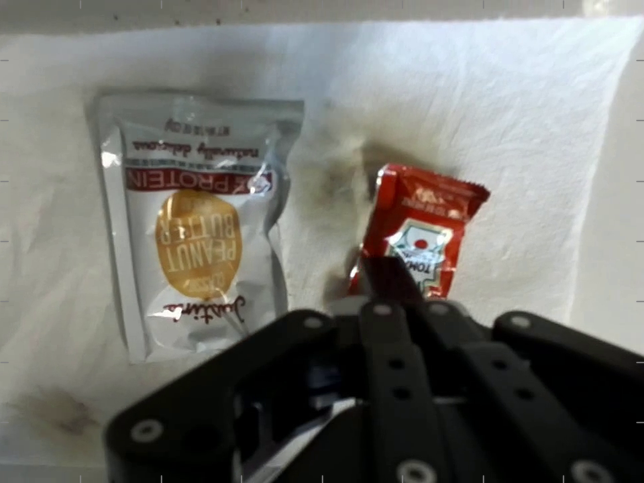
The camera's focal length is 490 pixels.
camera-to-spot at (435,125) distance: 173 millimetres.
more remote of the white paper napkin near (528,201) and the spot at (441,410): The white paper napkin near (528,201).
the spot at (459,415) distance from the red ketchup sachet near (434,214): 93 millimetres.
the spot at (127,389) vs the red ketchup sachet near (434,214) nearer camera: The red ketchup sachet near (434,214).
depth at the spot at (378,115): 172 millimetres.
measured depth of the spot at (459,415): 94 millimetres.
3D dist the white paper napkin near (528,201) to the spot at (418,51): 69 millimetres.
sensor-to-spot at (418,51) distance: 159 millimetres.
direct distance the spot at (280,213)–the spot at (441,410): 96 millimetres.
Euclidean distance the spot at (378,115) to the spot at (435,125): 20 millimetres.
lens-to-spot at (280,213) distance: 173 millimetres.
